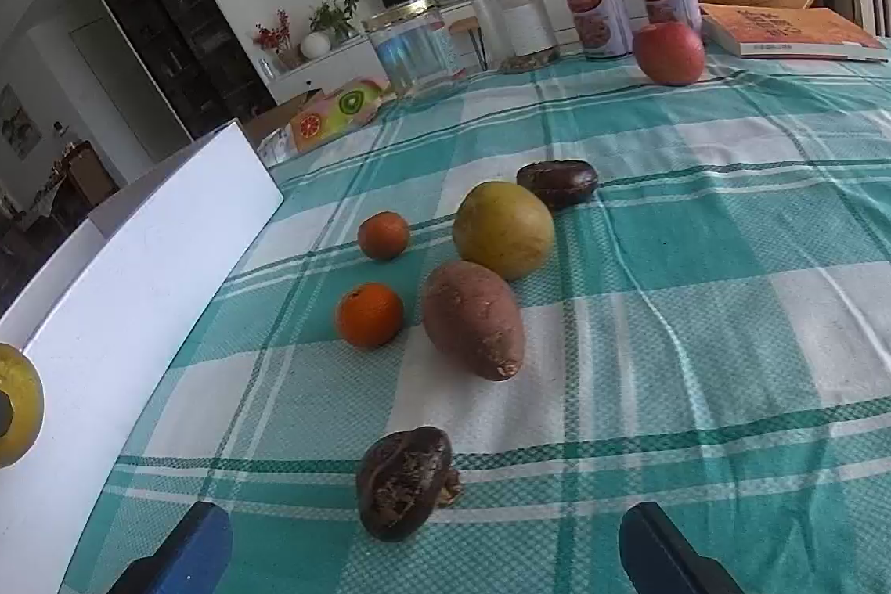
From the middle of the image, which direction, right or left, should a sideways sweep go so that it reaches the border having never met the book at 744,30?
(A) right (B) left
B

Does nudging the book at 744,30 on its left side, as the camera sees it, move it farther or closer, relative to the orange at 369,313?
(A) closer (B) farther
B

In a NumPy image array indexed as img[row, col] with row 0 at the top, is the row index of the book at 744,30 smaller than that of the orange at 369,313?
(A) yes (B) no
A

